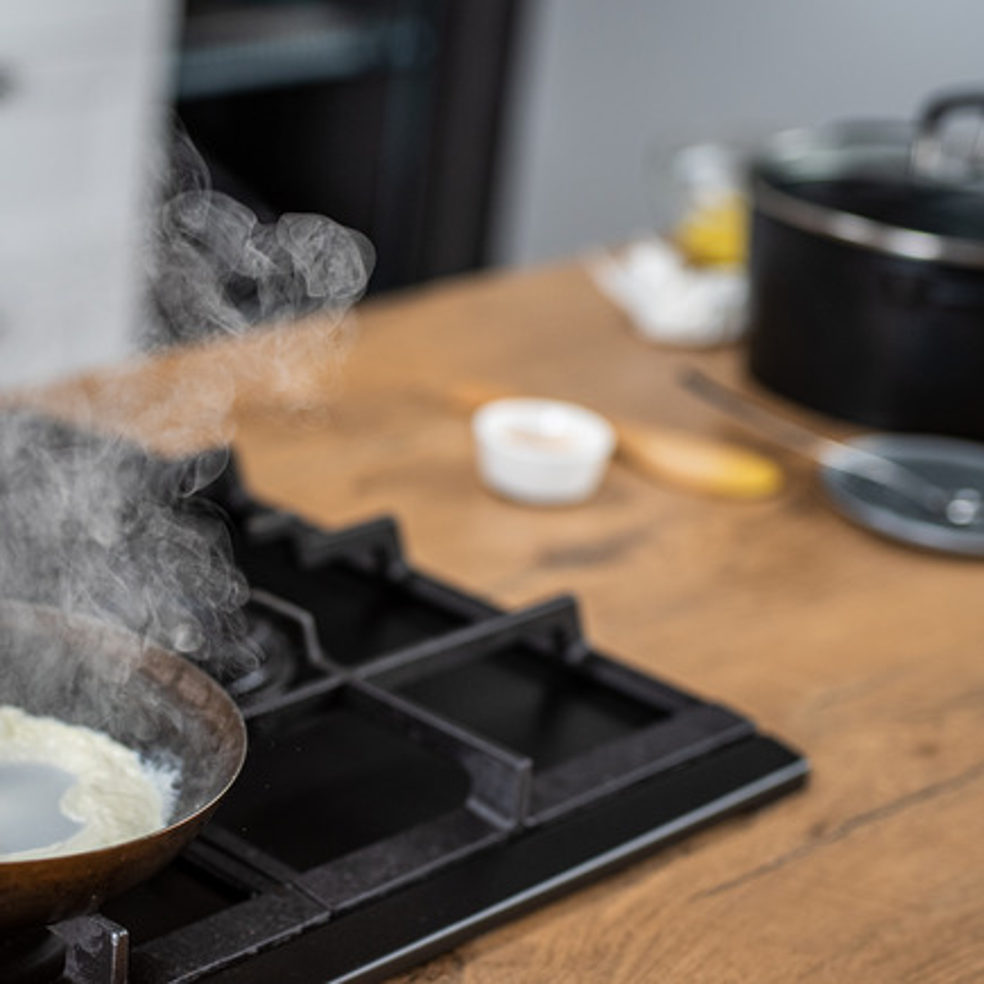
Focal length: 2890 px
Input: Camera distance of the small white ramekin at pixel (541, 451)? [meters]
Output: 1.512 m.
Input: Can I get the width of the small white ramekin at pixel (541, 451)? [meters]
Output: 0.073 m.
